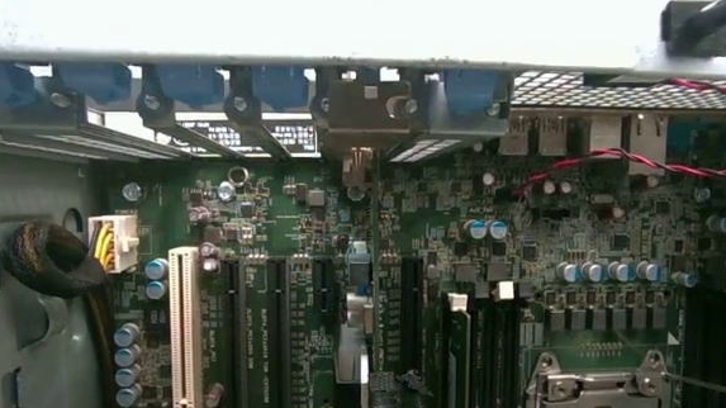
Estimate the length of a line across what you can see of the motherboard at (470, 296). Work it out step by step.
Real size ≈ 27.3 cm
Endpoints: (116, 295), (685, 298)
Size in the image = √((685 - 116)² + (298 - 295)²) = 569 px
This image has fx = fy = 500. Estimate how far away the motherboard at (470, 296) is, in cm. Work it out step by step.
Depth = focal length × real size / size in the image = 500 × 27.3 / 569 = 24.0 cm
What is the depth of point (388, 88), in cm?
11.9
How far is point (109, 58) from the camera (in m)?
0.077
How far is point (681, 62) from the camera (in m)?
0.084
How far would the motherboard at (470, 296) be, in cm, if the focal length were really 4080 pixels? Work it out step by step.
Depth = focal length × real size / size in the image = 4080 × 27.3 / 569 = 195.8 cm
